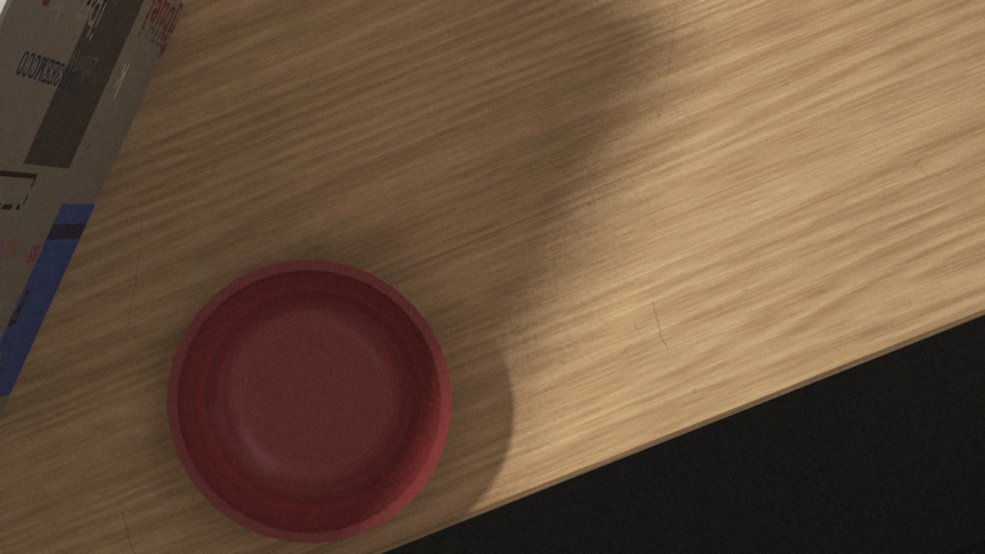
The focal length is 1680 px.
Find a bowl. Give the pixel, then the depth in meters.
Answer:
(309, 401), 0.505 meters

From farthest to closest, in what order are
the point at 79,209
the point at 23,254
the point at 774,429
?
the point at 774,429 > the point at 79,209 > the point at 23,254

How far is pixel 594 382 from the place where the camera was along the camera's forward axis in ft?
1.670

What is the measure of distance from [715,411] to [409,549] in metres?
0.645

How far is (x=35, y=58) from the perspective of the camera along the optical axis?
385 mm

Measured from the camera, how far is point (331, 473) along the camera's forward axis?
1.657 feet

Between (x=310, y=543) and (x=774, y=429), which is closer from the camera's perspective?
(x=310, y=543)

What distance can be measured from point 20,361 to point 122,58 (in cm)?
10.3

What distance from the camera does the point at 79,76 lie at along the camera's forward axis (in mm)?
428

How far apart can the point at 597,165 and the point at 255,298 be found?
11.0cm

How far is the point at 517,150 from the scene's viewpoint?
1.661 ft

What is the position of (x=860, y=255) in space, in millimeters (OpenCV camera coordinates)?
(111, -7, 507)

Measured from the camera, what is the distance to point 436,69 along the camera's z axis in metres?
0.506

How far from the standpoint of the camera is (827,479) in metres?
1.124

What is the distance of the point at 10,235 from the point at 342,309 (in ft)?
0.355

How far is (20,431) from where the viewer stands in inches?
20.06

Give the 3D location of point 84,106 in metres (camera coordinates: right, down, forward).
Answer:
(-0.108, -0.045, 0.445)

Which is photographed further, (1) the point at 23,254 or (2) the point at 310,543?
(2) the point at 310,543
